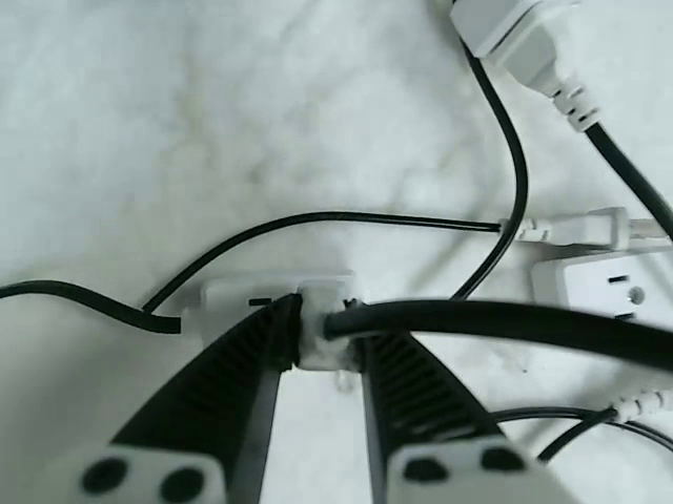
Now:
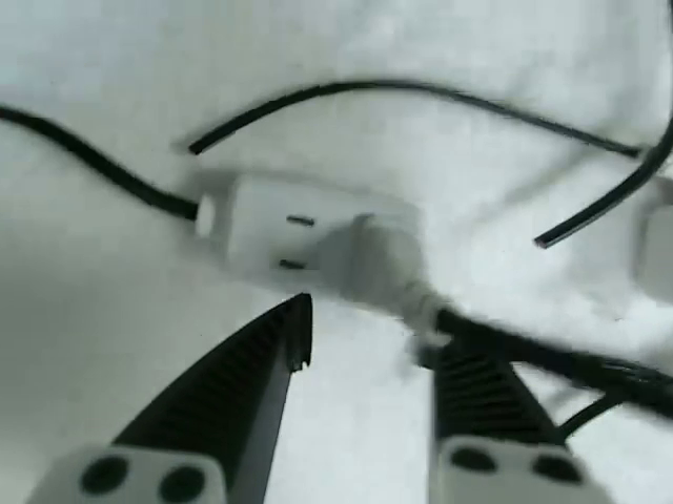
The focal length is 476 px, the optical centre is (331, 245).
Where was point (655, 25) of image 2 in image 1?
[490, 132]
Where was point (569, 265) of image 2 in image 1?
hidden
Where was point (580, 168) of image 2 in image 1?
[463, 248]
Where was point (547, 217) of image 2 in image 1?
[447, 291]
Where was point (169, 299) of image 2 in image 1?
hidden
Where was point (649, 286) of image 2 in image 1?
hidden
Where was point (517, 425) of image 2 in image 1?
on the gripper
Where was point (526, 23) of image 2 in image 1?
[390, 153]
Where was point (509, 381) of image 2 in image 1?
on the gripper
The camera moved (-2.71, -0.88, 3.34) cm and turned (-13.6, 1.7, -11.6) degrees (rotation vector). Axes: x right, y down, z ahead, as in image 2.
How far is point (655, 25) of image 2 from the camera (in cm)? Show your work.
In image 1: (490, 132)
Lens distortion: small
Corrected for the turn = (490, 132) rotated by (13.6, -1.7, 11.6) degrees = (519, 43)
Shift in x = 519 - 655 = -136 px
Pixels from centre = 519 - 331 = 188 px
Depth = (focal length * move right - pixels from centre * move ahead) / shift = (476 * (-2.71) - 188 * 3.34) / (-136) = (-1289.96 - 627.92) / (-136) = -1917.88 / (-136) = 14.1 cm
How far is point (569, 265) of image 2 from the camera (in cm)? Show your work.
In image 1: hidden, so can't triangulate
Depth by eye ≈ 14.6 cm
